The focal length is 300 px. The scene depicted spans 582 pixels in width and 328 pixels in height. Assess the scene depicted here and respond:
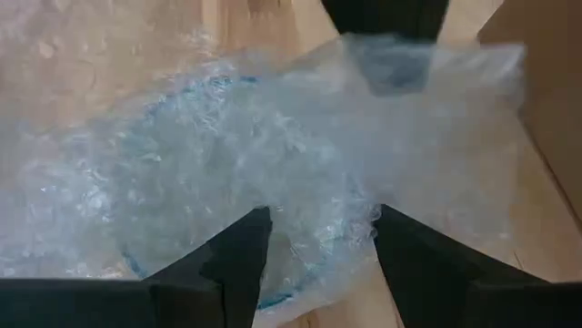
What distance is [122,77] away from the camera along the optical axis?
241mm

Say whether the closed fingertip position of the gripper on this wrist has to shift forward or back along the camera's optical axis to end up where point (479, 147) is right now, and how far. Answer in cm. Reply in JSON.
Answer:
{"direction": "forward", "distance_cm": 14.1}

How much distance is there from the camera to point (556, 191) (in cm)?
24.2

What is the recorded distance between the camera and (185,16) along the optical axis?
0.277 meters

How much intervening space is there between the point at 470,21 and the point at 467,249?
0.352 meters

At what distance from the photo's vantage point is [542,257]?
22.4cm

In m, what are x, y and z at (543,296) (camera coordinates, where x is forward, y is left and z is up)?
(0.042, -0.036, -0.019)

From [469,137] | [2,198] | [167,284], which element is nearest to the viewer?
[167,284]

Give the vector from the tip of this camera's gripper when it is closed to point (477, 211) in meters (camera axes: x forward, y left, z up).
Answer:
(0.123, -0.137, -0.018)

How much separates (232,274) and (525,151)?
29.5 centimetres

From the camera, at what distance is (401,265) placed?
83 mm

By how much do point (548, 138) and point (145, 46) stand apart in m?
0.350

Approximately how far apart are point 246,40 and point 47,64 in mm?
165

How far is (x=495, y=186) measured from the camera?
242 mm

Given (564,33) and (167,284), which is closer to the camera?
(167,284)

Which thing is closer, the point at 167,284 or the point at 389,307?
the point at 167,284

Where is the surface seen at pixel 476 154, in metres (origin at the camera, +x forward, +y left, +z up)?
(0.248, -0.157, 0.009)

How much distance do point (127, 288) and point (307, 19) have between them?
1.010ft

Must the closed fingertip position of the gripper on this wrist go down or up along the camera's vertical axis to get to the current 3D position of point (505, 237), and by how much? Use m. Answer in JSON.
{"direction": "down", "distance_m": 0.037}

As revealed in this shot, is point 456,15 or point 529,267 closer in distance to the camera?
point 529,267

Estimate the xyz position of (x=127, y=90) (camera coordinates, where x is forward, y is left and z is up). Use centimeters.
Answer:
(23.6, 13.2, 6.0)

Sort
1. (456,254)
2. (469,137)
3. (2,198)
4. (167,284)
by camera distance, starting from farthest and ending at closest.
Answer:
1. (469,137)
2. (2,198)
3. (456,254)
4. (167,284)

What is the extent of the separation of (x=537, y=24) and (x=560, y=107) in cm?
6.9

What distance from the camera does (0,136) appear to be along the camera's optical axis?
0.203 m

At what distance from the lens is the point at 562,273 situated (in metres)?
0.221

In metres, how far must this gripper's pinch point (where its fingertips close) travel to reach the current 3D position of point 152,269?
0.109

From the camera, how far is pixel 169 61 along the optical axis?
9.97 inches
